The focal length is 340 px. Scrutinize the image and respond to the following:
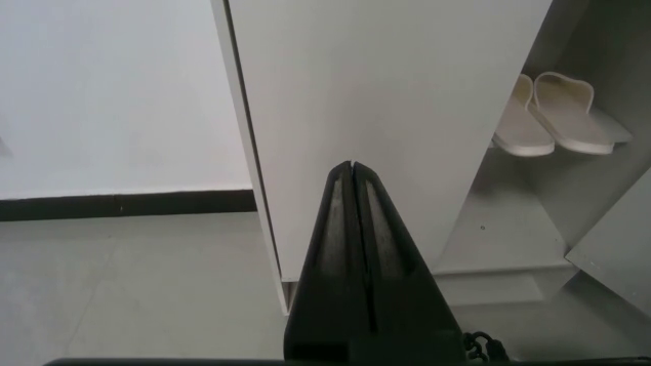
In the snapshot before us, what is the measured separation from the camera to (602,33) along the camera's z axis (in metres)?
0.559

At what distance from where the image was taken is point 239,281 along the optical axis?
761 mm

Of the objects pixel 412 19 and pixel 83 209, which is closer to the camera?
pixel 412 19

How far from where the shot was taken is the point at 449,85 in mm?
336

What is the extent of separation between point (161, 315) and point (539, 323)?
796 millimetres

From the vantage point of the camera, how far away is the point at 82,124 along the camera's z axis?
69.6 cm

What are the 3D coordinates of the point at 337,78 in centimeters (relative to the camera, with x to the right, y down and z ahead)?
(1.1, -9.9, 32.2)

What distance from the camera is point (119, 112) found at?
67.9 cm

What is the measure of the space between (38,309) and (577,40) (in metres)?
1.205

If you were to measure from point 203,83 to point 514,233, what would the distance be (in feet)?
2.203

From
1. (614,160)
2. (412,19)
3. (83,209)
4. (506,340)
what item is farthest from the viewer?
(83,209)

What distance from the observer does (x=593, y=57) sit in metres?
0.579

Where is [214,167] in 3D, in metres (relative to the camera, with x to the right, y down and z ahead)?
(-0.260, -0.036, 0.791)

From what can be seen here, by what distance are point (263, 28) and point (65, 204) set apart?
2.742ft

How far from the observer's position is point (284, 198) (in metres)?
0.433

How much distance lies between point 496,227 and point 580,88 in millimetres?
284

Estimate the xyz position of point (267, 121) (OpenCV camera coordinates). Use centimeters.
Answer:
(-6.0, -6.3, 34.9)

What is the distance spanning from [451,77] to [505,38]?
5.5 centimetres

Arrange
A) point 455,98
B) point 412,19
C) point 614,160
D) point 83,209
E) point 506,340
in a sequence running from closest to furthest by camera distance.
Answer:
point 412,19, point 455,98, point 614,160, point 506,340, point 83,209

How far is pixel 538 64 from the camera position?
0.656 m

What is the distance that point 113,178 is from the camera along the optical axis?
798mm

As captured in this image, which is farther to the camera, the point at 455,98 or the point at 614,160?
the point at 614,160

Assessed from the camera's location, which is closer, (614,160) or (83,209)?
(614,160)
